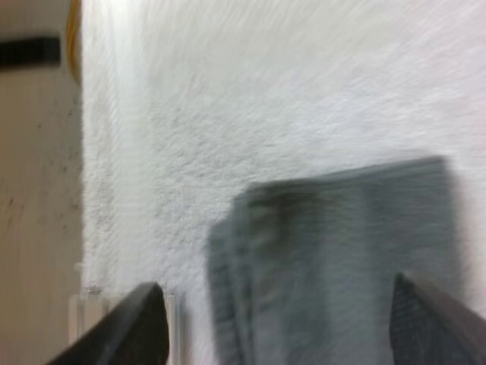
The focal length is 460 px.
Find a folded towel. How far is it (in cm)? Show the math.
Pixel: (342, 252)
Edges: (208, 293), (463, 251)
Span in the image = sqrt((463 - 208)^2 + (293 - 251)^2) = 258 px
Actual span: about 14.5 cm
Distance from the camera = focal length * actual span / span in the image = 460 * 14.5 / 258 = 25.9 cm
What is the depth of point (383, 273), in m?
0.254
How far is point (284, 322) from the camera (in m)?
0.266
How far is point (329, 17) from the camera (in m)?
0.263
